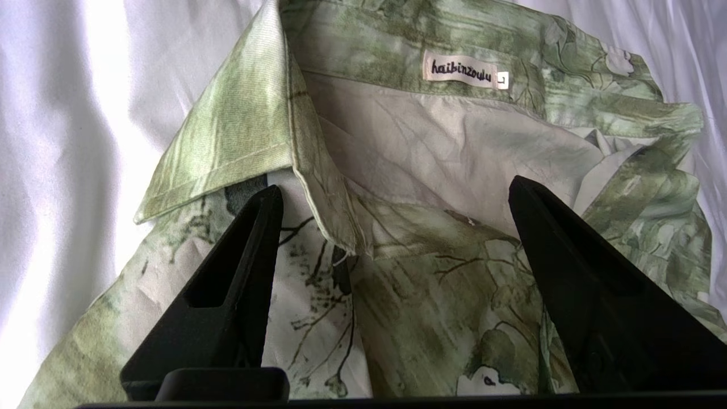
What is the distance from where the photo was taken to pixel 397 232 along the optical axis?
0.15 m

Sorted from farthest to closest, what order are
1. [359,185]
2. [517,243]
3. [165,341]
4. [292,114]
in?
1. [517,243]
2. [359,185]
3. [292,114]
4. [165,341]

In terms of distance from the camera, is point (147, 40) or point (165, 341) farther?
point (147, 40)

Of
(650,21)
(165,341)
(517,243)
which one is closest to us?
(165,341)

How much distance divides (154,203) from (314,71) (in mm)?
85

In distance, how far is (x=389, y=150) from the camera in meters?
0.18

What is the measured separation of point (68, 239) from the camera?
11.8 centimetres

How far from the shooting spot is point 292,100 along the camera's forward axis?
0.11 meters

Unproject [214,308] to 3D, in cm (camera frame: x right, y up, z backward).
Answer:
(-3.5, -2.3, -8.5)

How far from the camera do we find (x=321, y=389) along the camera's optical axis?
147 millimetres

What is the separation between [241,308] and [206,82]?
0.318 ft

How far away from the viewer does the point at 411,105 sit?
0.19 meters

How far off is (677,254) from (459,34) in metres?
0.31

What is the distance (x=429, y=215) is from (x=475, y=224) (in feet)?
0.14

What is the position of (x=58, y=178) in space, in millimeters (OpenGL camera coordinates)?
(-98, 10, -118)

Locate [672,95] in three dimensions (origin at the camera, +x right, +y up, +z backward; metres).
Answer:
(0.315, 0.117, -0.375)

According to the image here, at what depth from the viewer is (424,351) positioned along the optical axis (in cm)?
19.0

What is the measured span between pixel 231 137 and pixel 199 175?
0.02 metres

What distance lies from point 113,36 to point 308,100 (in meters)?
0.07

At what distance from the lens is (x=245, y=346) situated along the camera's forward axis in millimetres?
92

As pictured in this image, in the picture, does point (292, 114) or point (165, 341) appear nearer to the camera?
point (165, 341)

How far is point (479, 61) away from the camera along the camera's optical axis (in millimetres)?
210

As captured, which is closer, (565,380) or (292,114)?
(292,114)
